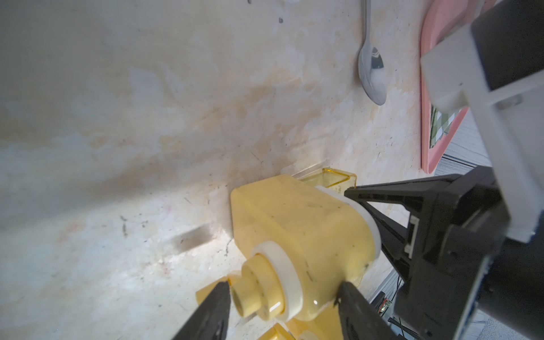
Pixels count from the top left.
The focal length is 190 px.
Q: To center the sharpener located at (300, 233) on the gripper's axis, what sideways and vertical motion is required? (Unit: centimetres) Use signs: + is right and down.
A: [1.2, -2.4]
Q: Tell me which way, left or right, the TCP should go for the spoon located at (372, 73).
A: right
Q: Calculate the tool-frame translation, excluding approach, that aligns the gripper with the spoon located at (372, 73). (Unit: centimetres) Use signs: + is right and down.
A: [9.2, -8.7]
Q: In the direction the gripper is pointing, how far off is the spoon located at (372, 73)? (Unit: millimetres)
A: 138
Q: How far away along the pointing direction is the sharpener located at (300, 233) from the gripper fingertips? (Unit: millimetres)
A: 7
